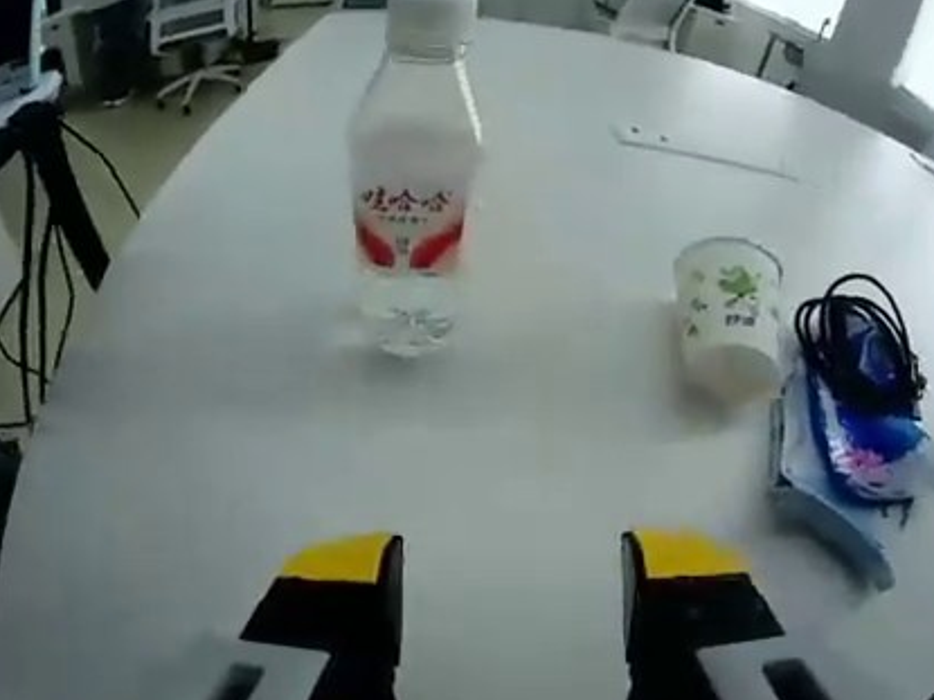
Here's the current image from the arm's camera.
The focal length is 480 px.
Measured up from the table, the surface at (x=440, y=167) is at 0.113 meters.
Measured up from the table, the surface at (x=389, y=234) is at 0.082 meters.
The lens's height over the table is 0.200 meters.
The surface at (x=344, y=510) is 0.000 meters above the table.
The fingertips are 0.075 meters off the table.
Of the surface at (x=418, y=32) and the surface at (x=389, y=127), the surface at (x=389, y=127) is lower.
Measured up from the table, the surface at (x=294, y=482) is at 0.000 meters.
